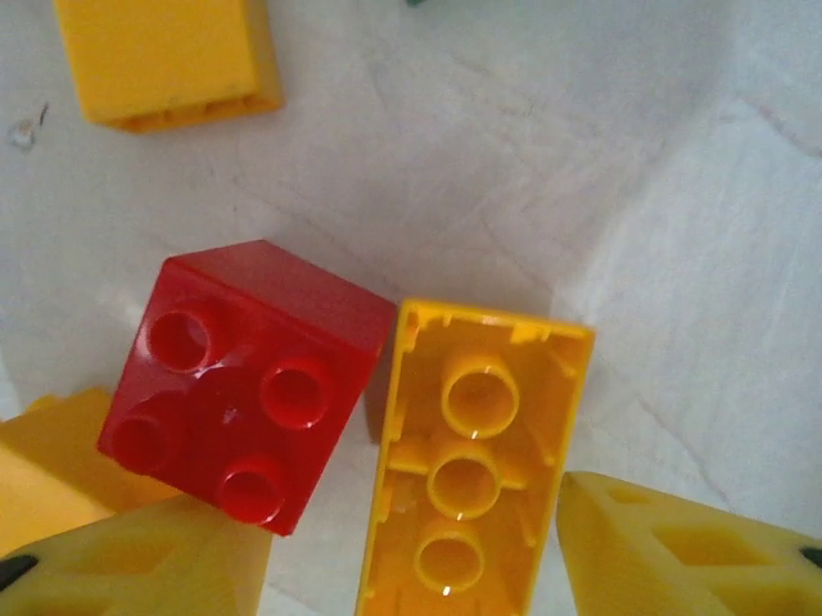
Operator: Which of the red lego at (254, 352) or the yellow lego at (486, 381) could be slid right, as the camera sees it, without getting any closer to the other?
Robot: the yellow lego
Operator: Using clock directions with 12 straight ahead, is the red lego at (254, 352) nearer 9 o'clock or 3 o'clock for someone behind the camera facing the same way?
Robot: 9 o'clock
